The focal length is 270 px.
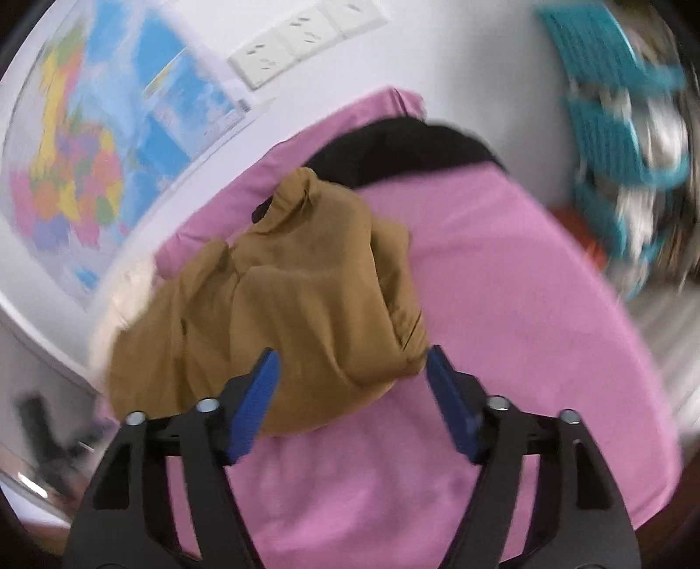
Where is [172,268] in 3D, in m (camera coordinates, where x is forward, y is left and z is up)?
(0.549, 0.431, 0.030)

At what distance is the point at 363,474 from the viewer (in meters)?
0.126

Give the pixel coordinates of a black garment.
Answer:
(403, 148)

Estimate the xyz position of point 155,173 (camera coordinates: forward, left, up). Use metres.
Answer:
(0.424, 0.409, 0.226)

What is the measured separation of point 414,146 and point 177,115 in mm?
439

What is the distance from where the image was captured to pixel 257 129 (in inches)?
16.37

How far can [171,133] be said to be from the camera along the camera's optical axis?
0.378 metres

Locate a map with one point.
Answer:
[88, 153]

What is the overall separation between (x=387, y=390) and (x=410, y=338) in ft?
0.113

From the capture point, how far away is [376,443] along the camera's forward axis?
0.446 ft

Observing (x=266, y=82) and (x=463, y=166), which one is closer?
(x=463, y=166)

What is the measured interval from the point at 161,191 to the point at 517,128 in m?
0.776

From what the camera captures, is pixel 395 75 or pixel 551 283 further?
pixel 395 75

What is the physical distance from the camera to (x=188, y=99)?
1.125 ft

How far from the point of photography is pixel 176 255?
0.540m

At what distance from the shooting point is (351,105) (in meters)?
0.405

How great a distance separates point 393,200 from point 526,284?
0.551 feet

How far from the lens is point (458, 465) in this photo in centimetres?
10.4

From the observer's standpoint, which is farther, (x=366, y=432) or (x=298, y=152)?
(x=298, y=152)
